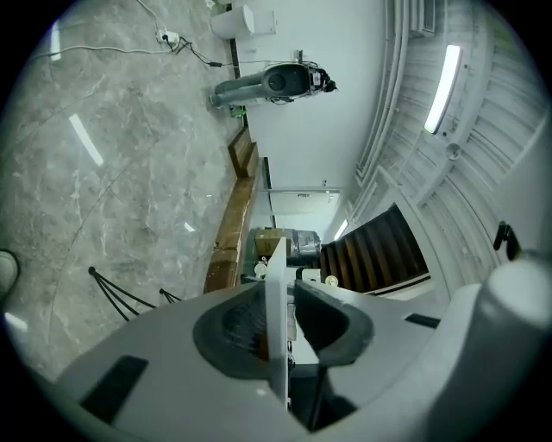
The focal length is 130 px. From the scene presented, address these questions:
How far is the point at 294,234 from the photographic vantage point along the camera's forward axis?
92.11 inches

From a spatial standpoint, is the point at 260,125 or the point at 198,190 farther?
the point at 260,125

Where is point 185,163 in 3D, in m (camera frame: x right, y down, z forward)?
(-0.687, -0.409, 0.800)

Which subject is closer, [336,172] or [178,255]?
[178,255]

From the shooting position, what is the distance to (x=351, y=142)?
227.7 centimetres

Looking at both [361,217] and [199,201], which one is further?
[361,217]

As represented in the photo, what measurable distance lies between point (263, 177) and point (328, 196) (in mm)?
1855

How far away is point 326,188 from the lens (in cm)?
328.5

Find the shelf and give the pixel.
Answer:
(277, 345)

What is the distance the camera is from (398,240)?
1.74 meters

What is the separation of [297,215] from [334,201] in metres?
1.22

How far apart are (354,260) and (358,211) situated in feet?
4.27

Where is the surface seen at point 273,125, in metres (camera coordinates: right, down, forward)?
(-0.080, -1.713, 2.090)

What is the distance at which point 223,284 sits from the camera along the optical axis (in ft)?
3.32

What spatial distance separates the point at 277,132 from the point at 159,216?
237.0 centimetres

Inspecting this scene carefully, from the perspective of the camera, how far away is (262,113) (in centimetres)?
190.8

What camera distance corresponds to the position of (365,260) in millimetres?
2102

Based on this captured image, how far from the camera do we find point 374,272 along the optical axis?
6.382ft
